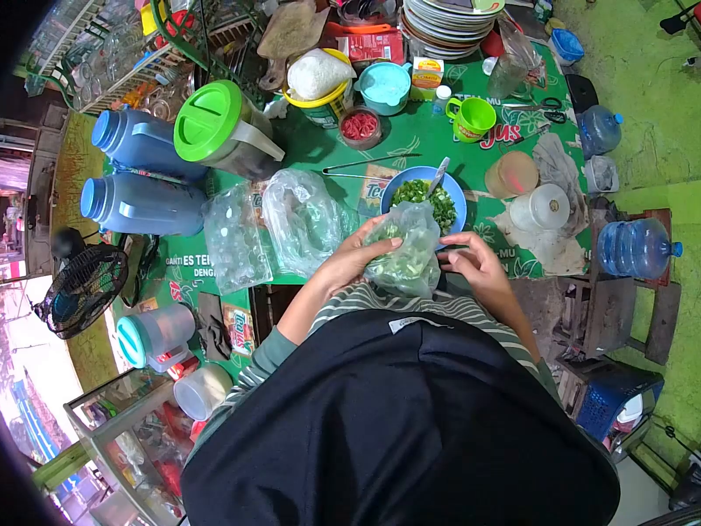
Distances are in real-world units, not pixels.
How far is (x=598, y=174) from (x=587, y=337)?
89.8cm

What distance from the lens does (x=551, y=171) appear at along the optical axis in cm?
47.2

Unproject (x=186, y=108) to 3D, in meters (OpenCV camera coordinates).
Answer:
(-0.308, -0.270, 0.363)

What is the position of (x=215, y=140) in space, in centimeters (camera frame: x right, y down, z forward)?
(-22.6, -19.4, 36.9)

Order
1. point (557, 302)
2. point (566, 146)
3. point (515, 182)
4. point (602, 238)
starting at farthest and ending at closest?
point (557, 302)
point (602, 238)
point (566, 146)
point (515, 182)

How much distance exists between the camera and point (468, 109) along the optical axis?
1.615 ft

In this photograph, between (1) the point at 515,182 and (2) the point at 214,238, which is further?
(2) the point at 214,238

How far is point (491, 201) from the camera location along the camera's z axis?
53.2cm

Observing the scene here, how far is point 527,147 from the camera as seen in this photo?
0.50 m

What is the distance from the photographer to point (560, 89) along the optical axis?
1.501 ft

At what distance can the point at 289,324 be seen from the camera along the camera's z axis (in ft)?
1.22

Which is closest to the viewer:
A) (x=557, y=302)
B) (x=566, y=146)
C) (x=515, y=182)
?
(x=515, y=182)

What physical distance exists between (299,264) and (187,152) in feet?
1.02

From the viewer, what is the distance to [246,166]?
559 mm

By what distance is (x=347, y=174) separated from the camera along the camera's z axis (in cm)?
58.3

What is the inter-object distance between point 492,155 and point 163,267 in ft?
3.13

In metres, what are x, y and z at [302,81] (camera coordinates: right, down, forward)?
(-0.098, -0.326, 0.403)

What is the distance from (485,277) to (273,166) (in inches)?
20.77

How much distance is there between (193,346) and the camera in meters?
0.68

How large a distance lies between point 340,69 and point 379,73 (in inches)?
4.81

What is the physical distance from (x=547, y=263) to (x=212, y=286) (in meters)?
0.85

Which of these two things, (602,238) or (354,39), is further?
(602,238)

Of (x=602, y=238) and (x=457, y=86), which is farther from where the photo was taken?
(x=602, y=238)
